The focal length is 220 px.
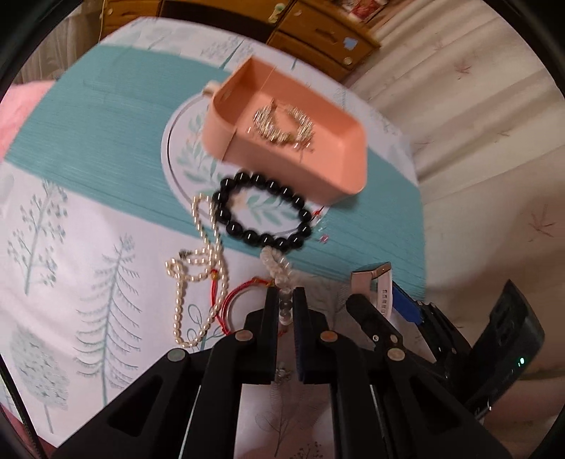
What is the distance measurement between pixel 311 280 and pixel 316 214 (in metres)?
0.07

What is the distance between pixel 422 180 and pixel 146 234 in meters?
0.51

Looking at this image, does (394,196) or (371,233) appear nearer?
(371,233)

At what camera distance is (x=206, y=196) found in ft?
0.60

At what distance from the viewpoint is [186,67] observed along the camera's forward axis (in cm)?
19.8

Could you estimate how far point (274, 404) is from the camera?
167 mm

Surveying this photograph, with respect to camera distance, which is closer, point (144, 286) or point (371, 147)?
point (144, 286)

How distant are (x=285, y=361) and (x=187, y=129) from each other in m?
0.25

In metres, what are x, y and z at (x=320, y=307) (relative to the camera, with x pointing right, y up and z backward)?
(0.040, -0.070, -0.213)

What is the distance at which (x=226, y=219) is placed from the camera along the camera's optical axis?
178mm

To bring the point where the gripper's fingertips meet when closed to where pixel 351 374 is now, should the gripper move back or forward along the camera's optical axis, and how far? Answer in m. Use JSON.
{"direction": "back", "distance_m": 0.076}

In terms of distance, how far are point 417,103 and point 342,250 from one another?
488mm

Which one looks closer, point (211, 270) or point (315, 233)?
point (211, 270)

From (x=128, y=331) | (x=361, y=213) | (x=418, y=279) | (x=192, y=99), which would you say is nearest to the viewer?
(x=128, y=331)

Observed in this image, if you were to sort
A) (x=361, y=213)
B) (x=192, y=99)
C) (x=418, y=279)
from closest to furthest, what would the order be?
(x=192, y=99) < (x=361, y=213) < (x=418, y=279)

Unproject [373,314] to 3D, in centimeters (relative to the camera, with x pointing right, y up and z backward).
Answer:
(6.9, -5.5, -14.4)

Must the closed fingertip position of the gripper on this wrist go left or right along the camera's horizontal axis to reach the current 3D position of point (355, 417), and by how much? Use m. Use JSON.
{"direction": "right", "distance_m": 0.019}

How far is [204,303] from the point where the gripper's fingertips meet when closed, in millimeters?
73

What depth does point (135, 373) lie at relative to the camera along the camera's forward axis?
0.12 meters

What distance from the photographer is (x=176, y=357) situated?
61 millimetres

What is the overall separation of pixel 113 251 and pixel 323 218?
210 millimetres

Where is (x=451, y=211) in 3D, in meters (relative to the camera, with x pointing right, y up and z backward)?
(0.309, 0.051, -0.302)

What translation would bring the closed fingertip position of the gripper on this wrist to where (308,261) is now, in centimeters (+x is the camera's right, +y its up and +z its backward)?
(2.8, 1.3, -8.7)

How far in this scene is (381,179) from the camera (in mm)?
313

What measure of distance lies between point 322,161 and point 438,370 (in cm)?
25.5

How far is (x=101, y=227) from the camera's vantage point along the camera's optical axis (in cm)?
13.4

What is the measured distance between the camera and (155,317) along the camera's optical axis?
14.3cm
